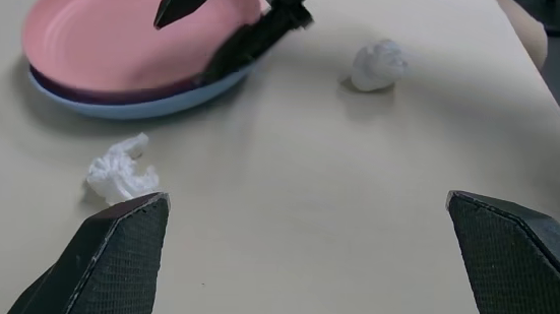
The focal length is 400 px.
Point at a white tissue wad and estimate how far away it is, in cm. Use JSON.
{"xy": [378, 65], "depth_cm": 29.1}
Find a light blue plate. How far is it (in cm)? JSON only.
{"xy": [180, 103], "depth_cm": 27.3}
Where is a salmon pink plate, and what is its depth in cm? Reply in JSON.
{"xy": [91, 40], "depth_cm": 34.8}
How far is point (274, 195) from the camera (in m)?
0.235
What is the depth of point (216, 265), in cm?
20.4
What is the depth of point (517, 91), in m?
0.300
